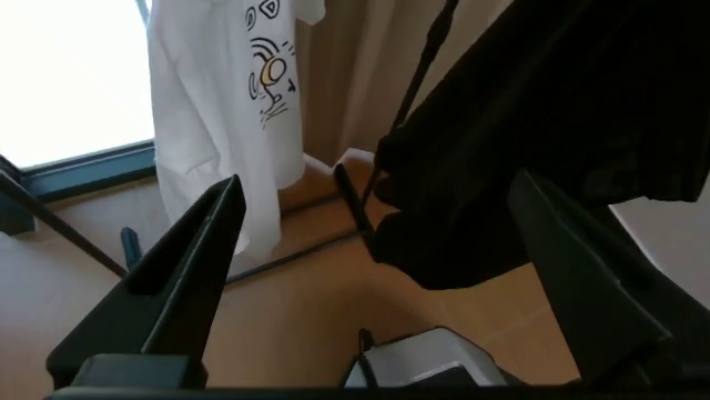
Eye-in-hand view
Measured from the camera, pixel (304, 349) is 115.0 cm away.
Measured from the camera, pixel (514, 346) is 125.9 cm away.
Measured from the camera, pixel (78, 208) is 123.6 cm away.
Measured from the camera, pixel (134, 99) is 114.6 cm away.
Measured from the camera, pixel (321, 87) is 105.2 cm away.
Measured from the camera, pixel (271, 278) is 122.6 cm away.
